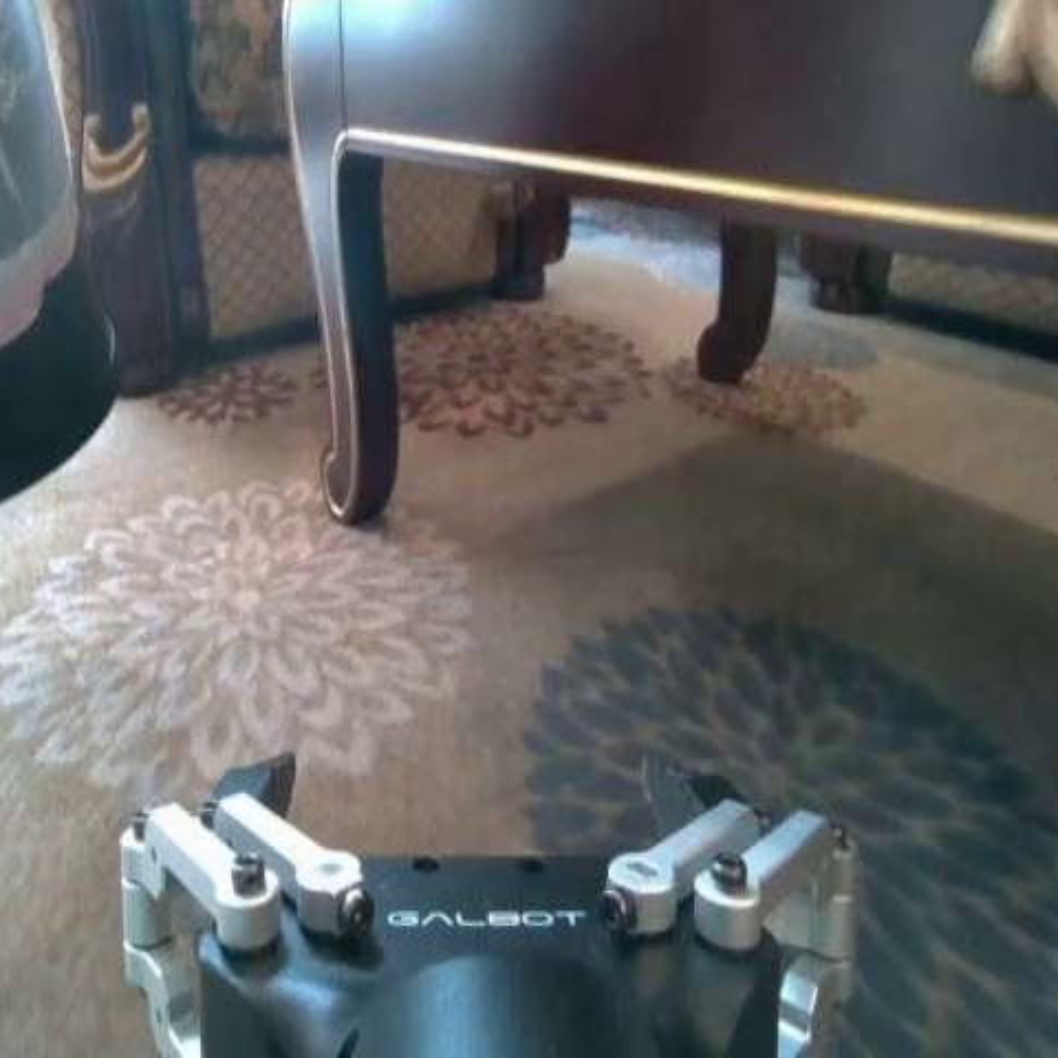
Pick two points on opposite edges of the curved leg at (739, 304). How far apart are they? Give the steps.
True span ≈ 8.0 cm
Opposite edges: (718, 300), (770, 311)
Apparent span = √((770 − 718)² + (311 − 300)²) = 53 px
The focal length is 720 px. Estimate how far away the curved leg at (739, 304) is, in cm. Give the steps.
Depth = focal length × true span ÷ apparent span = 720 × 8.0 ÷ 53 = 108.7 cm
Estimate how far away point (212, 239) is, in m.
1.15
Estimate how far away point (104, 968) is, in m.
0.42
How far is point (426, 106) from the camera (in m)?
0.56
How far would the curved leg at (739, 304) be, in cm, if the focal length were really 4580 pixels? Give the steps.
Depth = focal length × true span ÷ apparent span = 4580 × 8.0 ÷ 53 = 691.3 cm
